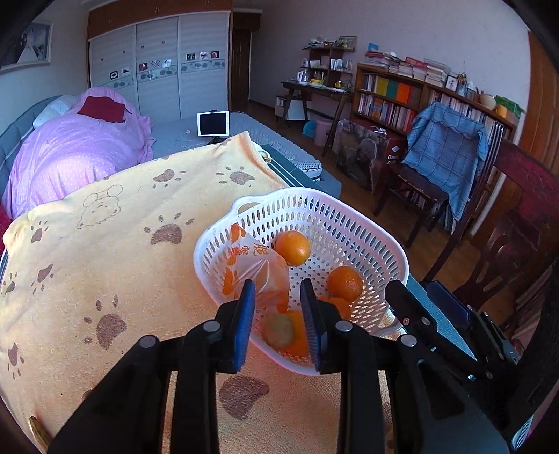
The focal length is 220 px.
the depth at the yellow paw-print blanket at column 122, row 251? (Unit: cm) The yellow paw-print blanket at column 122, row 251 sits about 23.2 centimetres away.
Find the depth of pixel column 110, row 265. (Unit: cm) Approximately 21.5 centimetres.
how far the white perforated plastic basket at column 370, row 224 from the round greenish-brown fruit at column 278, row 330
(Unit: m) The distance is about 0.140 metres.
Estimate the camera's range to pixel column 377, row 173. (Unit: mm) The camera is 1590 millimetres from pixel column 377, row 173.
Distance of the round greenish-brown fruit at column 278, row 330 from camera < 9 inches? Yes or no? yes
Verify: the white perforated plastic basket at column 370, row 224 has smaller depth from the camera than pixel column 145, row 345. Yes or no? no
